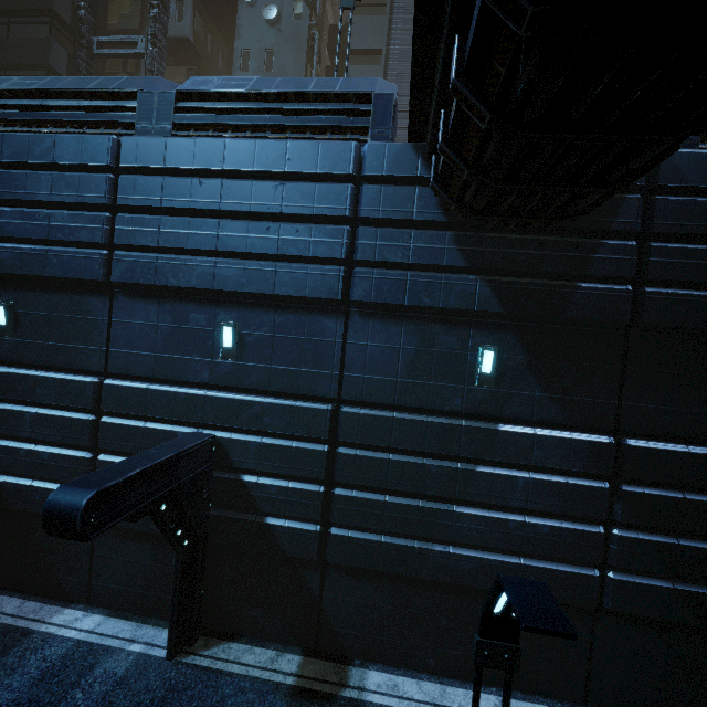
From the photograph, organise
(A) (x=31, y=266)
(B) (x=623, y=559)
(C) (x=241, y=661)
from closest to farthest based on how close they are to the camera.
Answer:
1. (B) (x=623, y=559)
2. (C) (x=241, y=661)
3. (A) (x=31, y=266)

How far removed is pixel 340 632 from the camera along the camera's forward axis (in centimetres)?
830

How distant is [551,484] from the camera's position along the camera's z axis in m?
7.50

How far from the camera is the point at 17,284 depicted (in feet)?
30.3

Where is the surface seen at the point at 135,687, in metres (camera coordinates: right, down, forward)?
(-4.44, 6.80, 7.20)

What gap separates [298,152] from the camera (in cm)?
806

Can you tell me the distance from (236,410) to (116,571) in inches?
212

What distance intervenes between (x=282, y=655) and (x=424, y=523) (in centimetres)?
463

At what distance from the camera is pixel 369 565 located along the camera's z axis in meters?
7.99

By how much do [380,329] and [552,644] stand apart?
7873 millimetres

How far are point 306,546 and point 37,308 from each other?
9.12 meters

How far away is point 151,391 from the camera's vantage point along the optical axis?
8.58 metres

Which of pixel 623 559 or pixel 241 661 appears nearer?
pixel 623 559

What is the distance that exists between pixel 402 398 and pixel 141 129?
30.8 ft

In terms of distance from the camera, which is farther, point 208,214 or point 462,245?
point 208,214

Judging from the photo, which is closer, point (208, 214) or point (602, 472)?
point (602, 472)

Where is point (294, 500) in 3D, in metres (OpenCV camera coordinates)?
(-1.37, 3.41, 8.18)

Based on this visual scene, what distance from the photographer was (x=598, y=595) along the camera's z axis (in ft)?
24.5

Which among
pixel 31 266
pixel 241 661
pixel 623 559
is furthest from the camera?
pixel 31 266

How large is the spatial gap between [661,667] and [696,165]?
10.4m

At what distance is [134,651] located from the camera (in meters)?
8.00

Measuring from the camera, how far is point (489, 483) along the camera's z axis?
7648mm

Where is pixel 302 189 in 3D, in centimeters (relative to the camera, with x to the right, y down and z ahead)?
(-117, -374, 806)
